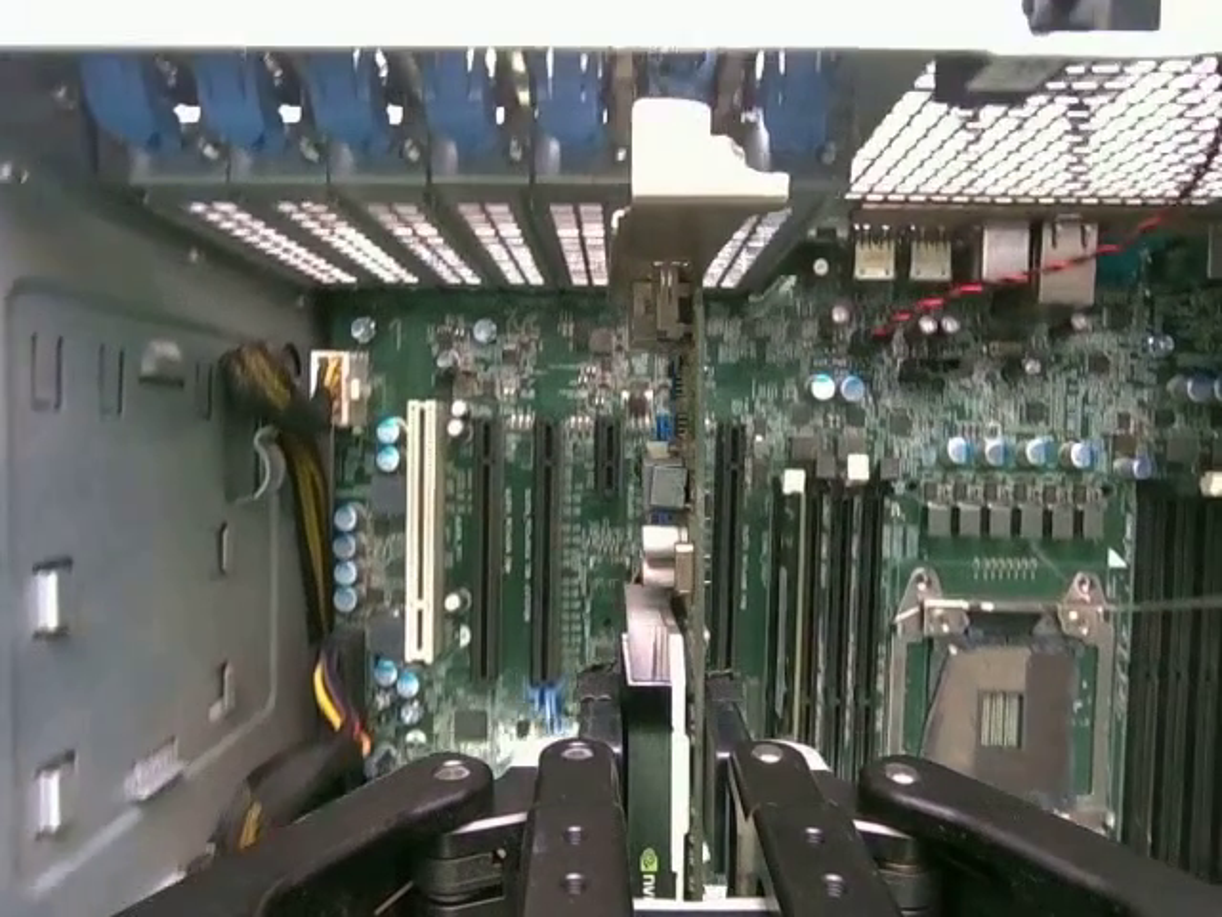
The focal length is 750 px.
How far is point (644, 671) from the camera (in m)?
0.135
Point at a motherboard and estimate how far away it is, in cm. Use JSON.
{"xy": [927, 459], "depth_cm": 25.4}
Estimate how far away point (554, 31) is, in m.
0.105
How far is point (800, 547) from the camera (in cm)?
25.4
